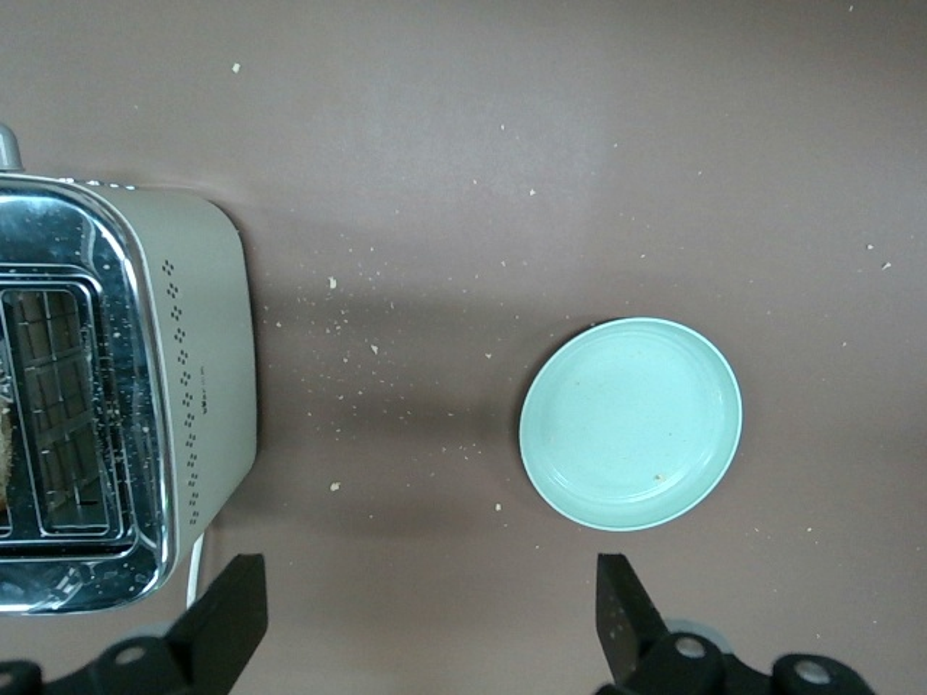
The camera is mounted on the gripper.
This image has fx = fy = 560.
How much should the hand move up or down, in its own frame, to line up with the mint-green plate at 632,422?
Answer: Down 30 millimetres.
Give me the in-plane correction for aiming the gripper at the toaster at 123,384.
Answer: Left 172 millimetres and up 34 millimetres.
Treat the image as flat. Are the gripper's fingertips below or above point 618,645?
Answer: Above.
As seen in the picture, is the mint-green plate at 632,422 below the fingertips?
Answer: No.
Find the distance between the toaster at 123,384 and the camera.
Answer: Approximately 294 millimetres.
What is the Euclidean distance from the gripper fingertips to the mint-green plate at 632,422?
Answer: Approximately 381 millimetres.
